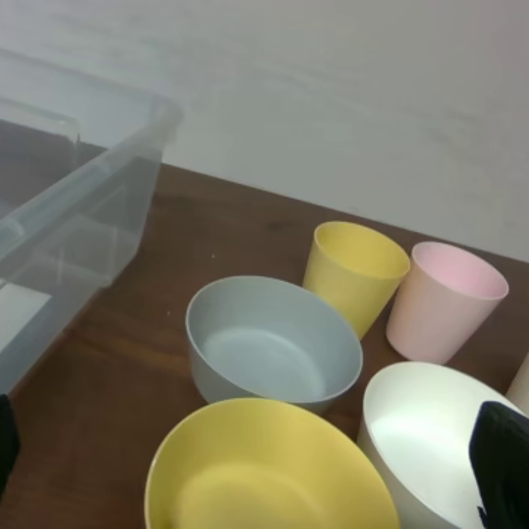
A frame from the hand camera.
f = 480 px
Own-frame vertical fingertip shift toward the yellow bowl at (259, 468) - Down
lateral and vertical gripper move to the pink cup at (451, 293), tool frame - 6 inches to the right, then 4 inches down
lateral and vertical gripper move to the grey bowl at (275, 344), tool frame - 1 inch to the right and 5 inches down
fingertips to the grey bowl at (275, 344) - 11 inches
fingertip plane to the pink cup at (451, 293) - 9 inches
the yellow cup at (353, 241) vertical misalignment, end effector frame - 3 inches down
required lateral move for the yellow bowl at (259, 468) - Right
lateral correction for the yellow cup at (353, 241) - Right
